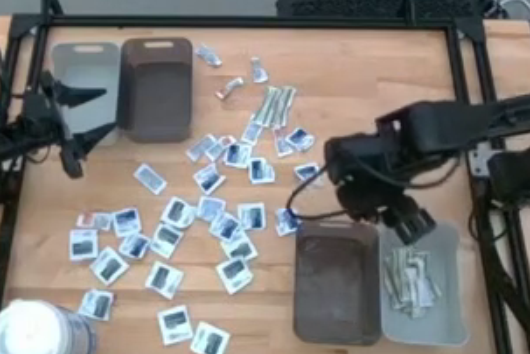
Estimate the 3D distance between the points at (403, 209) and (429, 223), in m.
0.039
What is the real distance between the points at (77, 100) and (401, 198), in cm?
54.0
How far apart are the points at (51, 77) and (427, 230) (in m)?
0.621
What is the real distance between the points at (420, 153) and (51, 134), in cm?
54.3
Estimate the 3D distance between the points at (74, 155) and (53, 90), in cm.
13.7
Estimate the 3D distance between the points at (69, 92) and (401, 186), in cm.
53.5
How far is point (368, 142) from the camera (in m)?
0.700
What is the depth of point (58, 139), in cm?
88.8
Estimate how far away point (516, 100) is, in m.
0.657
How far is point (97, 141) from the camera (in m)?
0.905
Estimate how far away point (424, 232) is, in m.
0.774
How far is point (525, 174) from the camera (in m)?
0.870
